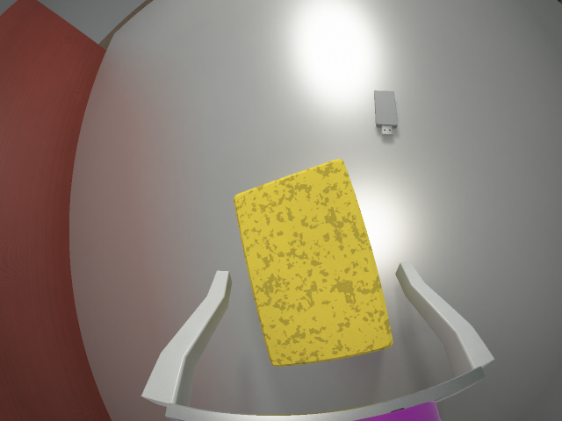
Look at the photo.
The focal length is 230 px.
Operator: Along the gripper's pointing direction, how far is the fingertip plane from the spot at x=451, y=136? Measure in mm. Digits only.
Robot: 52
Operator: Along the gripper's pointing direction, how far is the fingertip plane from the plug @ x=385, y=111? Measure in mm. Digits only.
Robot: 72
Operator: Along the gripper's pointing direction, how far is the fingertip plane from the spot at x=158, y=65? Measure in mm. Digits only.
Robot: 249
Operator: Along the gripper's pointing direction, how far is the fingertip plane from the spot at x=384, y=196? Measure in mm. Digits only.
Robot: 37
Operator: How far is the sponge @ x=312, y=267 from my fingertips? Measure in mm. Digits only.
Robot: 17
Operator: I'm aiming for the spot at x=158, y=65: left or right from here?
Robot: left
